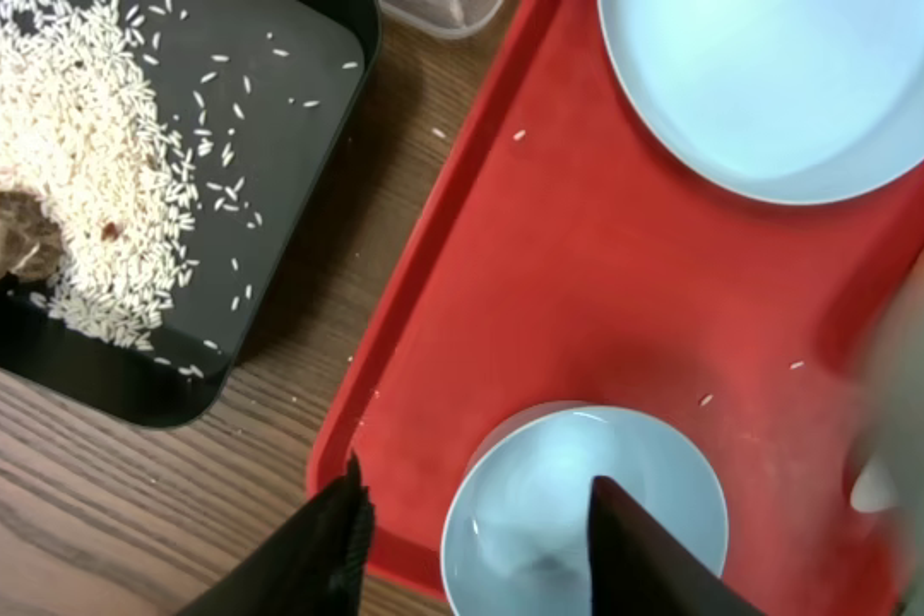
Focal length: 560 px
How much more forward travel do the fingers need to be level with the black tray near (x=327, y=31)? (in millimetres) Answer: ~186 millimetres
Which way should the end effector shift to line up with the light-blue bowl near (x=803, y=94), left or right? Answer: right
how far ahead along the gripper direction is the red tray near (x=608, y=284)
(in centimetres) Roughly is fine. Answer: ~17 centimetres
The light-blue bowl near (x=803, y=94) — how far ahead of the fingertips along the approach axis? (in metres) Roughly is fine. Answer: ~0.20 metres
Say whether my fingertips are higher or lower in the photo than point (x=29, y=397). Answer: lower
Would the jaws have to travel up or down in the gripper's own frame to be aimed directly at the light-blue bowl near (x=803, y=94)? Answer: up
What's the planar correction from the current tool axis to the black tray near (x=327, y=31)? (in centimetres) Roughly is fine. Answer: left 6 centimetres, then up 8 centimetres
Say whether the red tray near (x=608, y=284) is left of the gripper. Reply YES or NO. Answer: NO
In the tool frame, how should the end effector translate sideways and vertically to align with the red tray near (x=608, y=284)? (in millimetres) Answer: right 61 millimetres, then down 31 millimetres
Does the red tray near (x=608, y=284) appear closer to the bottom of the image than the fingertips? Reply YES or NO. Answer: NO
